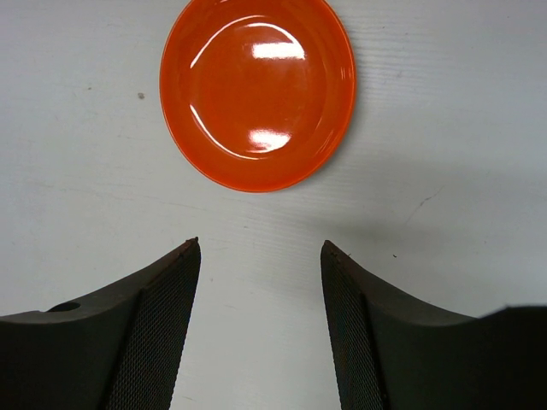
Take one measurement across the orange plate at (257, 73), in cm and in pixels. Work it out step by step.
True span ~ 14.9 cm
Opposite edges: (161, 96), (354, 96)
Span in pixels = 354 - 161 = 193 px
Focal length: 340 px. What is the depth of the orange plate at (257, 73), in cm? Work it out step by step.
Distance = focal length * true span / span in pixels = 340 * 14.9 / 193 = 26.2 cm
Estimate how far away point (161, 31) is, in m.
0.27
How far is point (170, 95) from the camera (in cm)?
26.6
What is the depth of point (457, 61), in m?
0.22
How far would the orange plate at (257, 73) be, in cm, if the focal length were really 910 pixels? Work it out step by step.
Distance = focal length * true span / span in pixels = 910 * 14.9 / 193 = 70.3 cm
